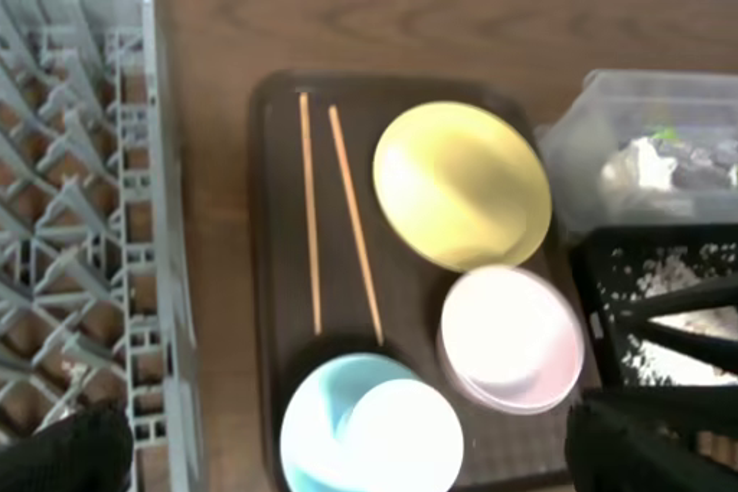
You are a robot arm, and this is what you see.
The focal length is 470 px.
Query: In a selfie-style mirrored version of this photo, is the black tray seen at (512,460) on the right side?
[a] yes
[b] no
Result: b
Query: If the black tray seen at (512,460) were slid straight up to the top edge of the photo, would it still be in the left half?
[a] no
[b] yes
Result: a
